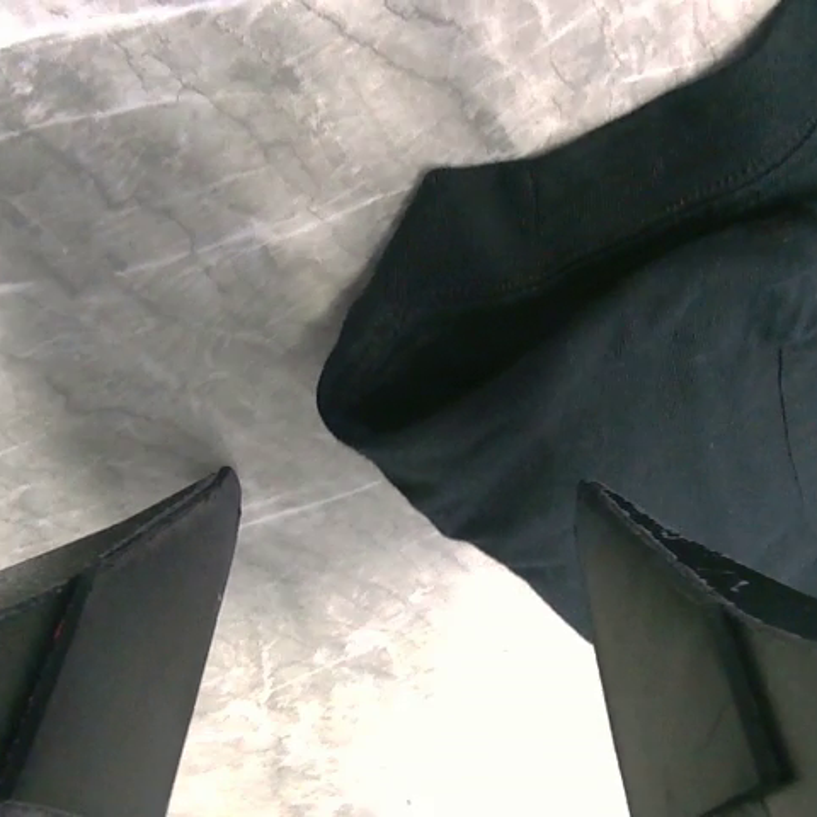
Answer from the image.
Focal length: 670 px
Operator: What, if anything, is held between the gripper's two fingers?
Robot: The gripper isn't holding anything between its fingers.
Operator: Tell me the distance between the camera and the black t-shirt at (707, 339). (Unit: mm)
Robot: about 170mm
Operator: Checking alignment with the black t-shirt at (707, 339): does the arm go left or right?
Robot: right
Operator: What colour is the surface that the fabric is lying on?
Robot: The surface is a mottled grey with whitish streaks.
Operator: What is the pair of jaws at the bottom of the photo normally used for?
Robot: Gripping and picking things up
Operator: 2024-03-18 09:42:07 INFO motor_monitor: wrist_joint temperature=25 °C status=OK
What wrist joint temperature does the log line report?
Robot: 25 °C
